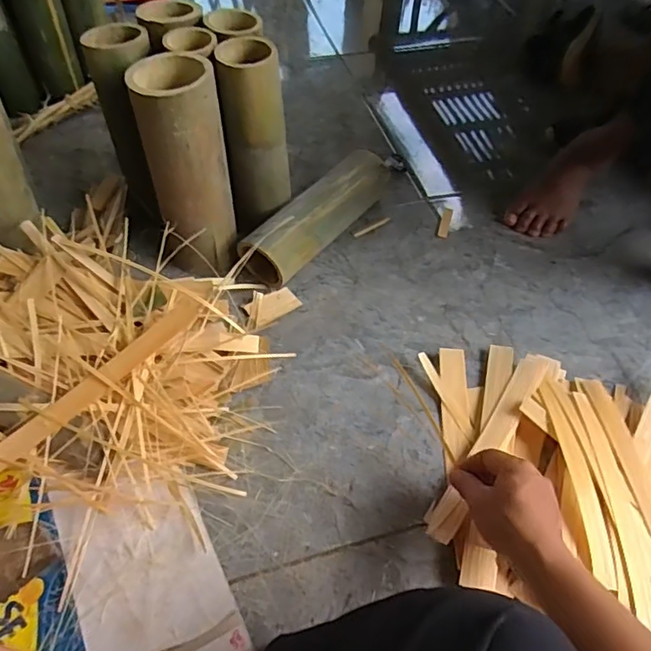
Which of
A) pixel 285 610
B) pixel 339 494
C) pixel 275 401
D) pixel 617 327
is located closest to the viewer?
pixel 285 610

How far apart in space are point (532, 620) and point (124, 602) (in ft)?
1.273

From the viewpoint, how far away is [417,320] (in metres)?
0.765

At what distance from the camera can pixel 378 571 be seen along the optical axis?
0.567 meters

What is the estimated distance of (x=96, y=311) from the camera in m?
0.628

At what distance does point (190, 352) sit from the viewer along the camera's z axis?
2.022ft

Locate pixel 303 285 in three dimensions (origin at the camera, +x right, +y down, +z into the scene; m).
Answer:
(-0.033, -0.059, 0.787)

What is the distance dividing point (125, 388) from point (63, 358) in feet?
0.262

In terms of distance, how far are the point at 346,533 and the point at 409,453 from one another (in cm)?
12.0

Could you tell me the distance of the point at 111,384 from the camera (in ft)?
1.959

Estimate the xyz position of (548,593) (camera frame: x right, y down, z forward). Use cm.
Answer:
(17.3, 20.8, 42.3)

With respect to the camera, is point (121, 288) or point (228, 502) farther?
point (121, 288)

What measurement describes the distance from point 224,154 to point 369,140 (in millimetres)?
394

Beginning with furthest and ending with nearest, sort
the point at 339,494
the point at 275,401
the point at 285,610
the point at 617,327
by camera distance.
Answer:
the point at 617,327 > the point at 275,401 > the point at 339,494 > the point at 285,610

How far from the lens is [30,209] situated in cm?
70.9

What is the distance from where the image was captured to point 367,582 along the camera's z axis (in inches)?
22.03

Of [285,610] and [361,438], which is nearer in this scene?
[285,610]

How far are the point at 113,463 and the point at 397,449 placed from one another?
32.4 cm

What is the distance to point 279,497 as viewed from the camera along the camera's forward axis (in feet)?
1.979

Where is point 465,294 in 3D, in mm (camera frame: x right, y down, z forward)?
(207, -45, 795)

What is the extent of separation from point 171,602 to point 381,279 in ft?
1.638

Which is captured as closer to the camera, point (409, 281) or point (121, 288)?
point (121, 288)

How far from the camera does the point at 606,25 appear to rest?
121.6 centimetres
